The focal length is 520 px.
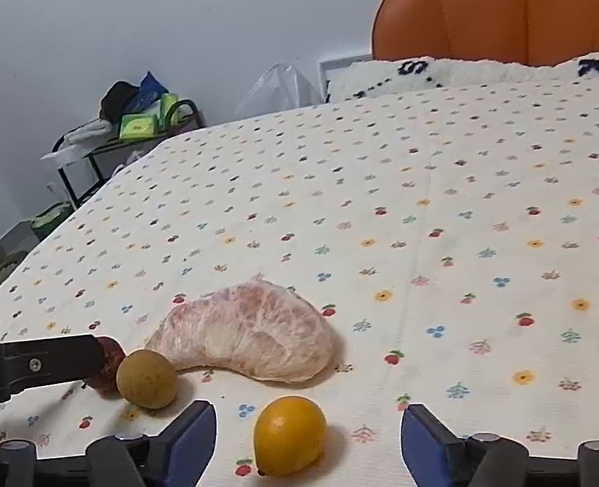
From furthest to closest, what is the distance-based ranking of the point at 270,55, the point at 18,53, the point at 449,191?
the point at 18,53 → the point at 270,55 → the point at 449,191

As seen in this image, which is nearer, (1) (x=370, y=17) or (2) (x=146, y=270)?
(2) (x=146, y=270)

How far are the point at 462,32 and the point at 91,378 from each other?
2.489 feet

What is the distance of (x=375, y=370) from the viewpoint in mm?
200

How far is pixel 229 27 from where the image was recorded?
5.710ft

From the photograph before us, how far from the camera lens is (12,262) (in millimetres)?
2426

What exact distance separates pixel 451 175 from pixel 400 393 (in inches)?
6.97

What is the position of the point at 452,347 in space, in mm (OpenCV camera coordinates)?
(61, 41, 198)

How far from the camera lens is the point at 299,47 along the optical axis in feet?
5.645

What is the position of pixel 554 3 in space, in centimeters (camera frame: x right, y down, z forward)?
(37.0, -36.2, 64.9)

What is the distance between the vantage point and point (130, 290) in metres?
0.308

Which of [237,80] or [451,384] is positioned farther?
[237,80]

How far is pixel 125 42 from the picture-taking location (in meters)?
1.873

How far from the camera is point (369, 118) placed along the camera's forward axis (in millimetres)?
453

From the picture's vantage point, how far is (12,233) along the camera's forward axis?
2.590 m

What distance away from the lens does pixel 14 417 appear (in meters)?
0.233

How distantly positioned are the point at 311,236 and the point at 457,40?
2.044 ft

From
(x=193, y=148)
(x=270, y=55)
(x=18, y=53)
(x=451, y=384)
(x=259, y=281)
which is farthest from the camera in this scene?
(x=18, y=53)

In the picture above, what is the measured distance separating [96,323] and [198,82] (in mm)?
1756

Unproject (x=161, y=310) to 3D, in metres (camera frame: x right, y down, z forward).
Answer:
(-0.076, 0.036, 0.279)

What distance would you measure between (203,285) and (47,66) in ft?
7.134

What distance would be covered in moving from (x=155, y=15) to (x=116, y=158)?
22.66 inches

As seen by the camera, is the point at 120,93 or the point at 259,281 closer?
the point at 259,281
